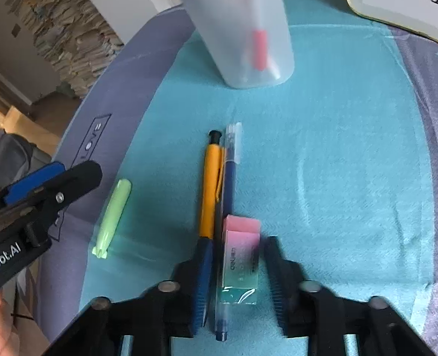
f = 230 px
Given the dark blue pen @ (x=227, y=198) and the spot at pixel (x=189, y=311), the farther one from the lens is the dark blue pen @ (x=227, y=198).
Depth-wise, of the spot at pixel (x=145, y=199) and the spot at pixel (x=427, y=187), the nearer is the spot at pixel (x=427, y=187).
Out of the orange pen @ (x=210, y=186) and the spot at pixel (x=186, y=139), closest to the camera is the orange pen @ (x=210, y=186).
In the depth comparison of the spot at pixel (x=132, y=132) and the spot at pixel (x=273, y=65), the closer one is the spot at pixel (x=273, y=65).
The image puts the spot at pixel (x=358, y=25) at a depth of 17.4 centimeters.
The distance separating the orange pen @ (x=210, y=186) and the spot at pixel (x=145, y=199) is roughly 6.0 centimeters.
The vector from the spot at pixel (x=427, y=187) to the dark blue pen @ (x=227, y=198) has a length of 13.1 centimeters.
